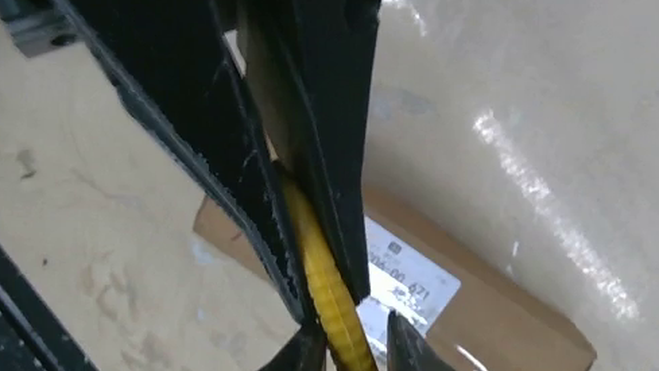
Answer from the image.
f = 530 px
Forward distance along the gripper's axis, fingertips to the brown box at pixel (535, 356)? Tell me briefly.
0.061 meters more.

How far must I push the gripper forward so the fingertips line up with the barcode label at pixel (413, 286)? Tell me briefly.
The barcode label at pixel (413, 286): 0.095 meters.

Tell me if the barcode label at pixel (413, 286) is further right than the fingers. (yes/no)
yes

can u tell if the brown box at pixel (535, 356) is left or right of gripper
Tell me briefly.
Hmm, right.

